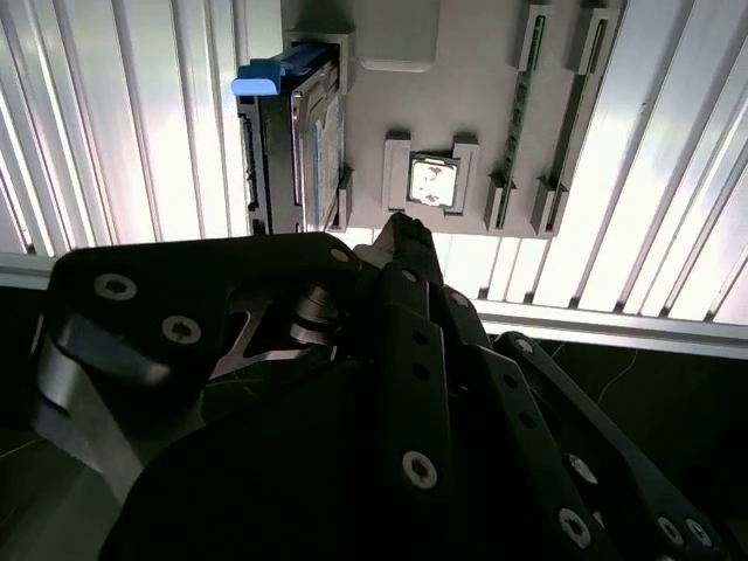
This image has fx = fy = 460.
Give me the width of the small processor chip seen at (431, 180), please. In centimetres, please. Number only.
3.4

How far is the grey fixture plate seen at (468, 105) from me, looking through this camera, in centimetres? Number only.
31.2

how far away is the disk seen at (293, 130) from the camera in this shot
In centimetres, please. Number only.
18.2

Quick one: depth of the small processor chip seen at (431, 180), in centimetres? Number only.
33.3

